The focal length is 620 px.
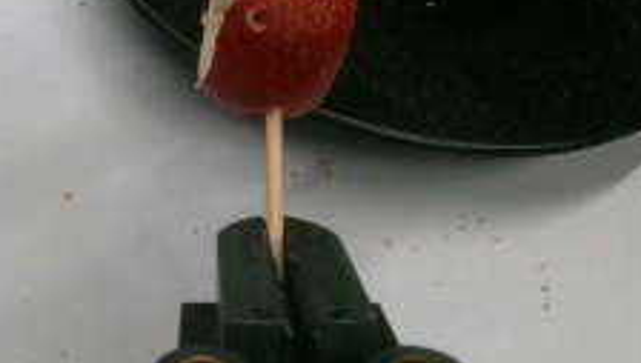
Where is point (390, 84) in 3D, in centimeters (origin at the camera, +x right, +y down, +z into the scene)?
(1.9, -2.7, 18.7)

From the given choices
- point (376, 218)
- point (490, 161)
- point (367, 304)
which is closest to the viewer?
point (367, 304)

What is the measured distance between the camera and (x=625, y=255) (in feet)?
0.61

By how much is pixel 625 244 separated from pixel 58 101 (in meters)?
0.16

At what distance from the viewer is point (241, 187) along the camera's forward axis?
0.544ft

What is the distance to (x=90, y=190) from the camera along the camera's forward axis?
0.15m

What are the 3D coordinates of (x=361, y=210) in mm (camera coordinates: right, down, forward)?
(10, 8, 171)

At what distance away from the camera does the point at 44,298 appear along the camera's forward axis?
131 millimetres

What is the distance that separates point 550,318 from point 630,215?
0.05m

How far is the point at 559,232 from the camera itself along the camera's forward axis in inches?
7.26

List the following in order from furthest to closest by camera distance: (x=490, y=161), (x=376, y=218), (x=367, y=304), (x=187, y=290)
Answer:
(x=490, y=161)
(x=376, y=218)
(x=187, y=290)
(x=367, y=304)

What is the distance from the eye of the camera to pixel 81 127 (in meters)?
0.16

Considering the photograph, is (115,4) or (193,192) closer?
(193,192)

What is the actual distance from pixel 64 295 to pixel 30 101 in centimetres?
6.3

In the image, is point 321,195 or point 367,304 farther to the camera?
point 321,195

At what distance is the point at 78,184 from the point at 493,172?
118mm

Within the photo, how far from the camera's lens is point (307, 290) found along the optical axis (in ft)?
0.28

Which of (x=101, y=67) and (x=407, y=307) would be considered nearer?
(x=407, y=307)

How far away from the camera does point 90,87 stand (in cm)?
17.4

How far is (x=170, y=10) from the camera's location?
171 mm

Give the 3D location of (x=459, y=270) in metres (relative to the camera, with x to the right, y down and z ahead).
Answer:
(0.035, 0.023, 0.167)

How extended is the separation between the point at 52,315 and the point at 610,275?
5.68 inches

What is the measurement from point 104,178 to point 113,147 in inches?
0.44
